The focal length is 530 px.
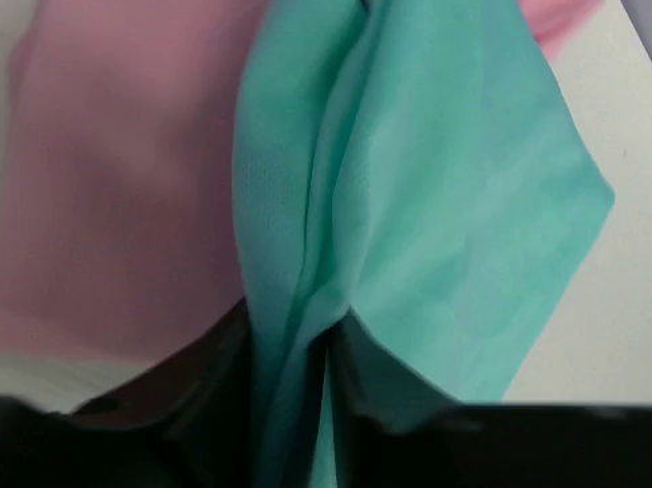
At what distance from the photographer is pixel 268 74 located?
0.149m

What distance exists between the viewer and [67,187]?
173 mm

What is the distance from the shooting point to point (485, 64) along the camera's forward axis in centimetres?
20.8

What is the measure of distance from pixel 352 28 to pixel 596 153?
0.716 feet

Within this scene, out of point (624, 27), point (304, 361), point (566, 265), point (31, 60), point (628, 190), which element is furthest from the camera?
point (628, 190)

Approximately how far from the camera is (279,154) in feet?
0.457

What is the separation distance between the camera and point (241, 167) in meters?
0.139

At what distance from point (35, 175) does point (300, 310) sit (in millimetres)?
107

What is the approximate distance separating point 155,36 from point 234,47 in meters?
0.027

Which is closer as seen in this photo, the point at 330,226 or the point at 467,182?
the point at 330,226

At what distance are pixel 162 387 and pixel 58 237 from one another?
116mm

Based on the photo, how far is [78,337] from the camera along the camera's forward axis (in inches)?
7.31

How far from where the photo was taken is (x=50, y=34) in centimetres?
16.3

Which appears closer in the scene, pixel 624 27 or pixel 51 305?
pixel 51 305

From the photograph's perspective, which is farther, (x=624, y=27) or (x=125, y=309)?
(x=624, y=27)

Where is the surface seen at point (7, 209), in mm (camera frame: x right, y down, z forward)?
(-103, -11, 167)

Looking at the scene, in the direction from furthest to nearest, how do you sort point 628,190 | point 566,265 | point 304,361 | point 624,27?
point 628,190 > point 624,27 > point 566,265 > point 304,361

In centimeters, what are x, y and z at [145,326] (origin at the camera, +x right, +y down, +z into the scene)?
(-6.7, 3.1, 19.5)

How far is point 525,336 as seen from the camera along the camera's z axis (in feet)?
0.912

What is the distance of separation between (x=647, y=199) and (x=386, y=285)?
10.16 inches

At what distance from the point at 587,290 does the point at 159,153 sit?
0.287 metres

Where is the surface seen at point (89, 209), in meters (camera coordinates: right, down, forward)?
(-0.080, -0.012, 0.176)

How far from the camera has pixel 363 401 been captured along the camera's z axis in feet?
0.248
